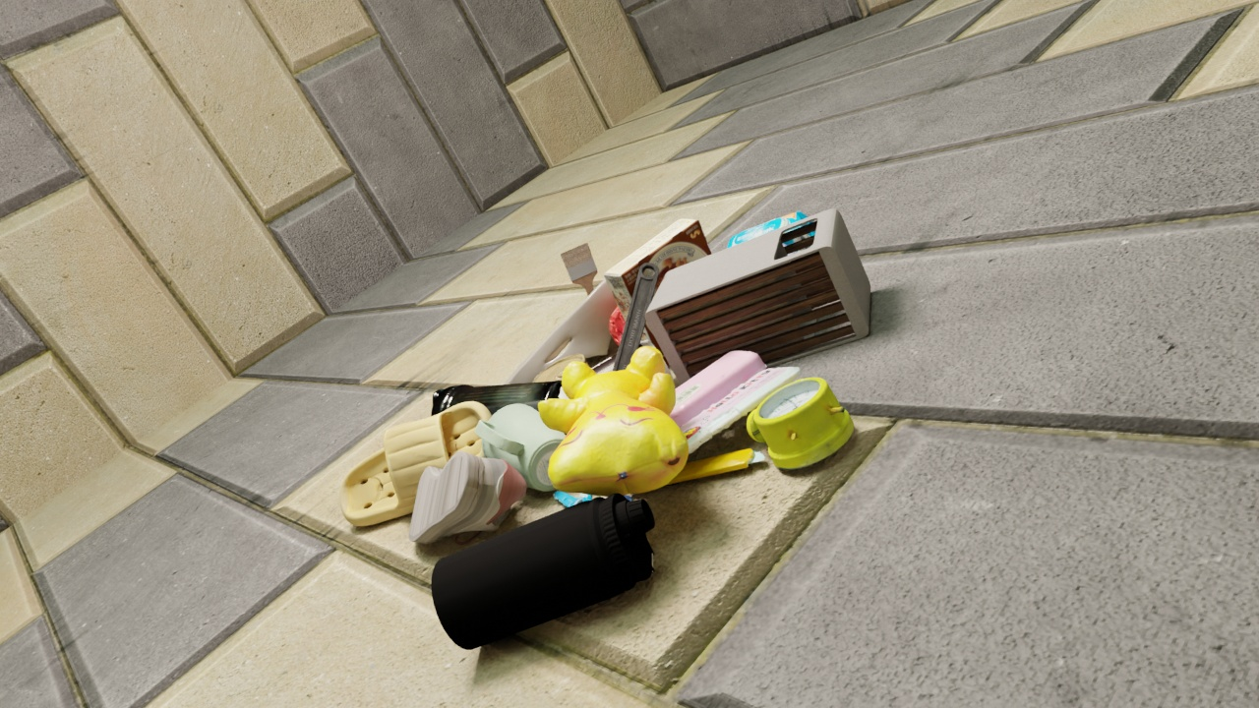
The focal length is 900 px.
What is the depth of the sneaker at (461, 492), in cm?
101.5
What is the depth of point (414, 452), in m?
1.10
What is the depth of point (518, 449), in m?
0.99
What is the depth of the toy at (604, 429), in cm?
86.5
